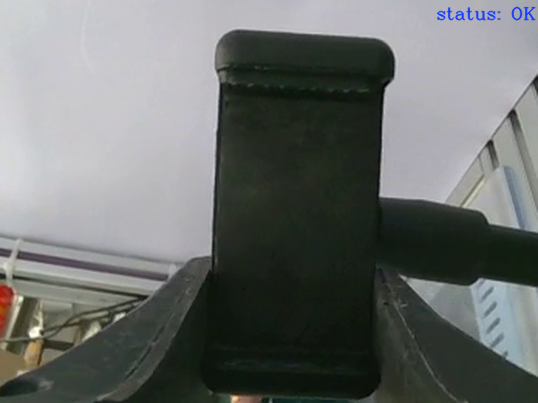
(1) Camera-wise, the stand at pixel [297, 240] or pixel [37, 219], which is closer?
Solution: The stand at pixel [297, 240]
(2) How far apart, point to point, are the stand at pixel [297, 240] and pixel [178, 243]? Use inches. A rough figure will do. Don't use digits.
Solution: Sixteen inches
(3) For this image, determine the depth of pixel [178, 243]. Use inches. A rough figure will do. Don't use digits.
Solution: Twenty-one inches
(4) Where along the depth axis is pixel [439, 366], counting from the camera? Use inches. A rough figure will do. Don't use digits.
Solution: Three inches
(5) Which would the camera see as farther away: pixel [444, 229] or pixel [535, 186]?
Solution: Pixel [535, 186]
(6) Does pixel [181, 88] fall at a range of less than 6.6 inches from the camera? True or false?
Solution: False
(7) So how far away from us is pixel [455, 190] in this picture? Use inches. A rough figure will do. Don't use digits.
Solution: Eighteen inches
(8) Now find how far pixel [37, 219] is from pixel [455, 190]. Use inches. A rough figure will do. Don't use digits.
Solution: Thirteen inches
